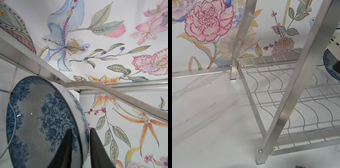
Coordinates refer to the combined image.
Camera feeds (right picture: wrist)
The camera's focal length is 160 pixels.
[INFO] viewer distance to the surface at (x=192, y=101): 456 millimeters
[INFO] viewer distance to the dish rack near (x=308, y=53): 189 millimeters
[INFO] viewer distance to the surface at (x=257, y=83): 553 millimeters
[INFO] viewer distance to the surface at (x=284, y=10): 573 millimeters
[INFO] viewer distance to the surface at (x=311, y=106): 534 millimeters
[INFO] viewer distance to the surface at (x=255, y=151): 401 millimeters
